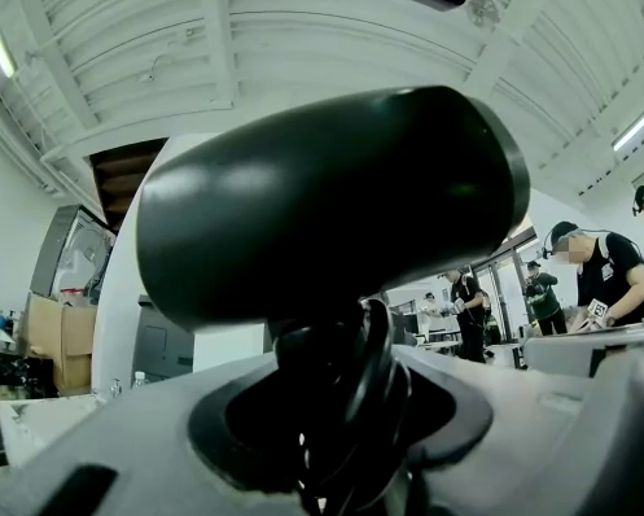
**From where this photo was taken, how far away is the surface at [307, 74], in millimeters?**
The distance between the lens and the surface at [307, 74] is 1170 mm.

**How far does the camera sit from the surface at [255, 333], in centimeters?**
In camera coordinates, the surface at [255, 333] has a depth of 72.4 cm.

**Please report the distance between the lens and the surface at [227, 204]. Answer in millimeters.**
Measured from the camera, the surface at [227, 204] is 60 mm away.

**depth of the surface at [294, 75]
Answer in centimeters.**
The surface at [294, 75] sits 117.6 cm from the camera.

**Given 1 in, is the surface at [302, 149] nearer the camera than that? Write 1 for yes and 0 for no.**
0

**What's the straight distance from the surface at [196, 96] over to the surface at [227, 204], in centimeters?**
The Euclidean distance from the surface at [196, 96] to the surface at [227, 204] measures 196.4 cm.

